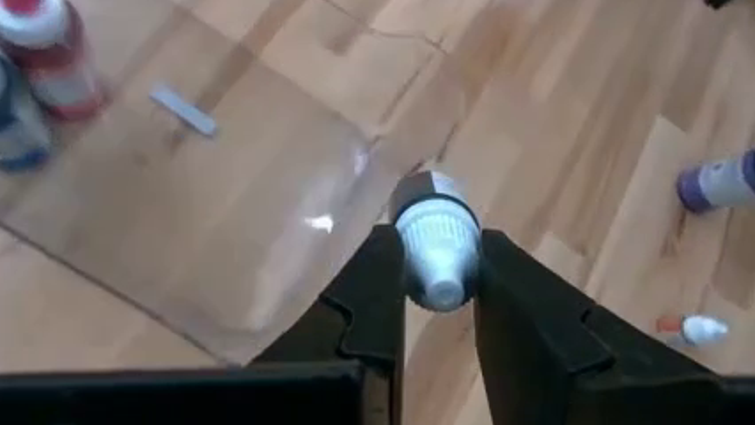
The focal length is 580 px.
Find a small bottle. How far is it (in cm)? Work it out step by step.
Position in the image: (29, 11)
Edge pixels: (11, 57), (75, 12)
Apparent size = √((75 - 11)² + (57 - 12)²) = 78 px
True size ≈ 3.0 cm
Depth = focal length · true size / apparent size = 580 · 3.0 / 78 = 22.3 cm
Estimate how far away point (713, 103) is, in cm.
47.9
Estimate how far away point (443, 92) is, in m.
0.394
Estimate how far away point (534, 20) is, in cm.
43.7
